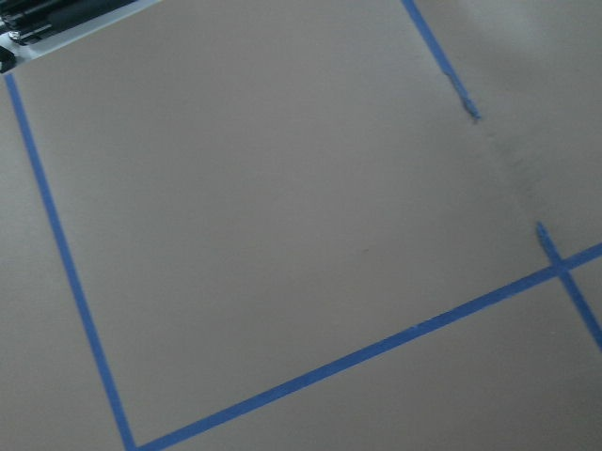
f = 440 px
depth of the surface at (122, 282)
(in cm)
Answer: ~40.8cm
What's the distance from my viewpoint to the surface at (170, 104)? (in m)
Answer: ~0.435m
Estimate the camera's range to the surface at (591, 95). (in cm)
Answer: ~39.6cm
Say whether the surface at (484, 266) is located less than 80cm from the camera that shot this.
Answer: yep
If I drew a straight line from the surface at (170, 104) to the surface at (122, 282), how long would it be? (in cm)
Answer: ~17.9cm
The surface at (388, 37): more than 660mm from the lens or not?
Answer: nope
